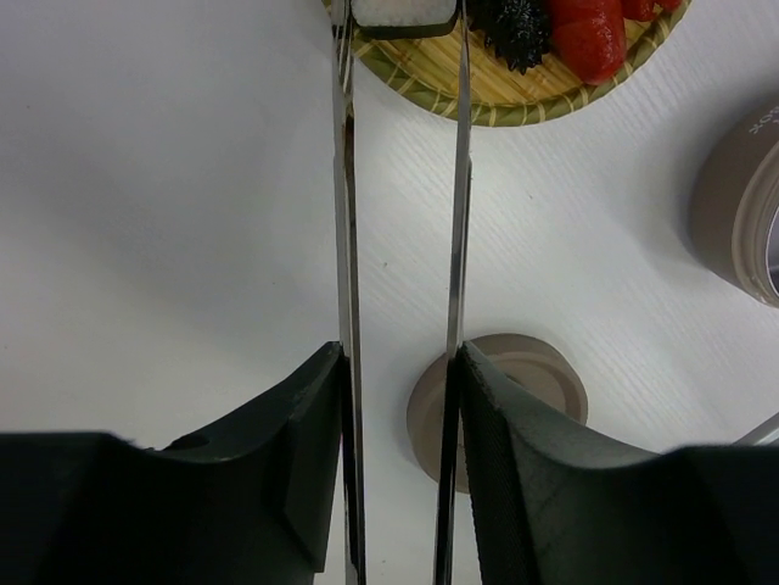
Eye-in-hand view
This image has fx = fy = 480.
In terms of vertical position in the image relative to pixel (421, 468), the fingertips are further up.
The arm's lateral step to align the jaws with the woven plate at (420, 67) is 0.009 metres right.
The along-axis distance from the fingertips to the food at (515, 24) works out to 0.127 metres.
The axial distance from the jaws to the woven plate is 0.128 metres.
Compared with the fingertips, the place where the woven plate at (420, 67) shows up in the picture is higher.
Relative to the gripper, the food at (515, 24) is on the right.
